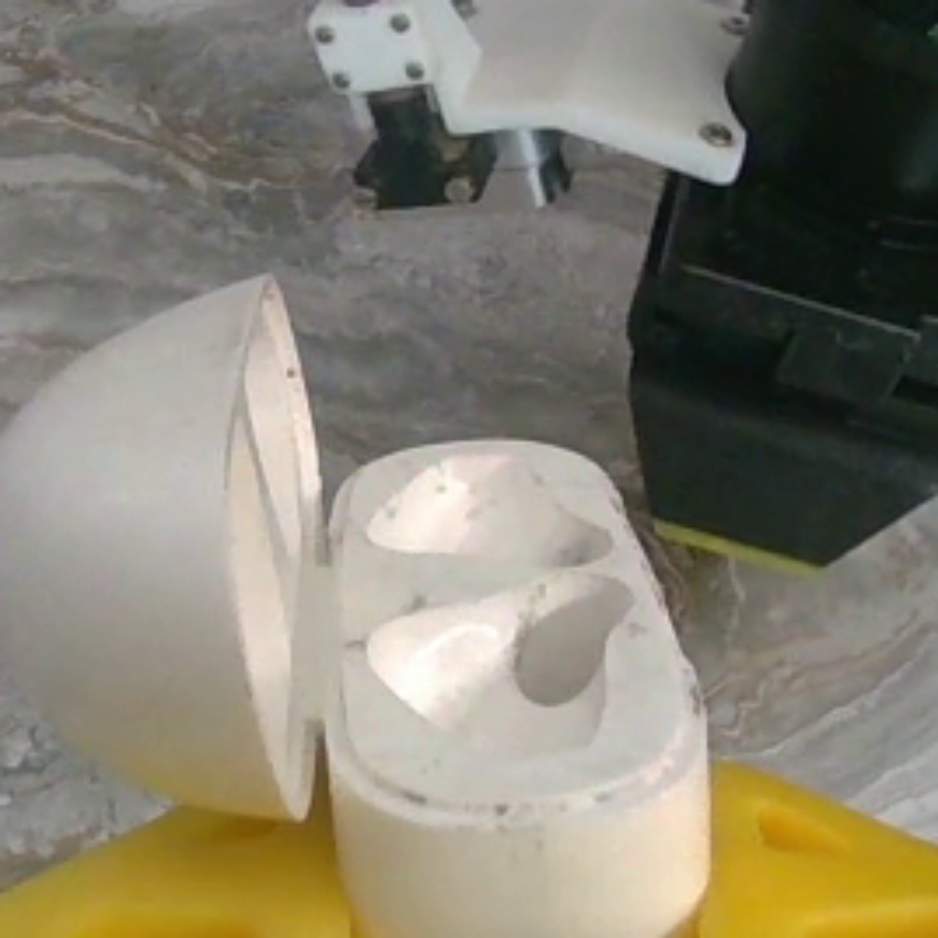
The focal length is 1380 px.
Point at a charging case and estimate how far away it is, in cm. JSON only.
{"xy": [512, 792], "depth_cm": 6.4}
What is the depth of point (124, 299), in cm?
32.1
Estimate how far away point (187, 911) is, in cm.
7.0
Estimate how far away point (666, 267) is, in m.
0.230
